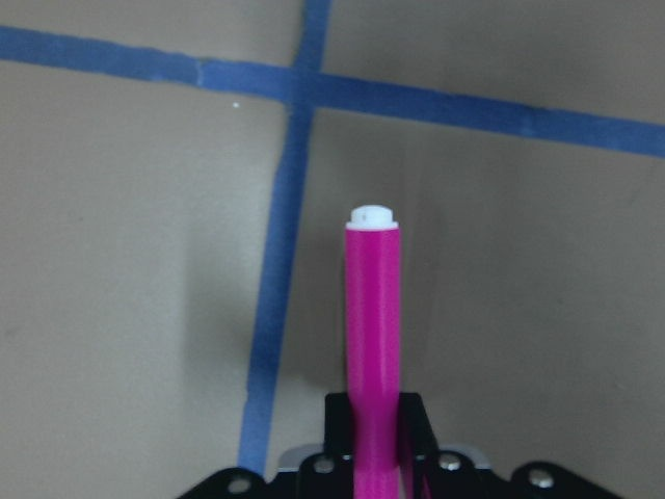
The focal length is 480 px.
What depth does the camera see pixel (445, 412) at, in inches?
7.5in.
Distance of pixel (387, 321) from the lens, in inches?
5.6in.
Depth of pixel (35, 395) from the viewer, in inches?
7.3in.
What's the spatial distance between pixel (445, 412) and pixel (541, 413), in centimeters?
3.8cm.
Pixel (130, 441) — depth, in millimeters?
189mm.
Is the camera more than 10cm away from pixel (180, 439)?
Yes.
